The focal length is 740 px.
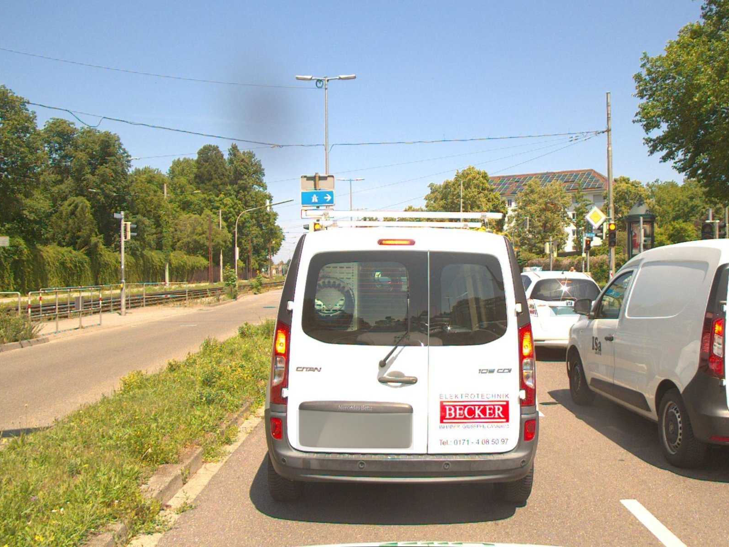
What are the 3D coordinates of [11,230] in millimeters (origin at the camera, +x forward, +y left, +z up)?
(52523, 24643, 2877)

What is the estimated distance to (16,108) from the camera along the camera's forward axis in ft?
140

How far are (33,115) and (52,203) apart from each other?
35.4 ft

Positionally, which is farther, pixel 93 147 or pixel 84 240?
pixel 93 147

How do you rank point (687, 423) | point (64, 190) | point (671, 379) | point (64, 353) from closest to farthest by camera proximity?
point (687, 423)
point (671, 379)
point (64, 353)
point (64, 190)

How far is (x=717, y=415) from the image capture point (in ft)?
17.5

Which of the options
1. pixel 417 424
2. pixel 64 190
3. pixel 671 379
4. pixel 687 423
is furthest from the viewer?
pixel 64 190

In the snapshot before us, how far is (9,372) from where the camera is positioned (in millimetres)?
11792

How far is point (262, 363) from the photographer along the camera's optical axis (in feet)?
33.4

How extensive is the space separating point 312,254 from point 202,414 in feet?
9.04

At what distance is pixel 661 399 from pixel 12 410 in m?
6.94

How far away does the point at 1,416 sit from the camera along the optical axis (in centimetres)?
802

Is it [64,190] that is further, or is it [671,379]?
[64,190]

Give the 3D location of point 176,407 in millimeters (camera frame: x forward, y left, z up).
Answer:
(7094, 1788, -1212)

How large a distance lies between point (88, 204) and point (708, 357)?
58280 millimetres

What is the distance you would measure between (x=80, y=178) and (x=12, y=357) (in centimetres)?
5671

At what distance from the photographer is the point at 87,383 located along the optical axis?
34.6ft

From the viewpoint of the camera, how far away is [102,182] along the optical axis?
215ft

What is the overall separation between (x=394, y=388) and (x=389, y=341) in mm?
268

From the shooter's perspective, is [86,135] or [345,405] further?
[86,135]

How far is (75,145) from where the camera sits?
67.0 m

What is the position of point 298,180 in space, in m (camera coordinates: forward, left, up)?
(26.49, 2.38, 3.18)

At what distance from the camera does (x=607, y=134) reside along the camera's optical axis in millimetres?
40057
